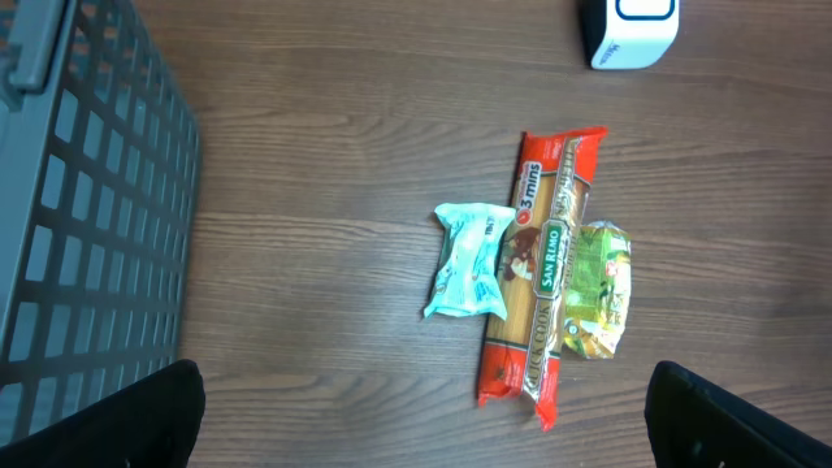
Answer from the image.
Work out how far left or right the grey basket at (102, 157) is from the claw. Answer: Something like 7.7 inches to the left.
Tool tip moves 20 inches along its heading. Still short of the grey basket at (102, 157) afterwards? Answer yes or no. Answer: no
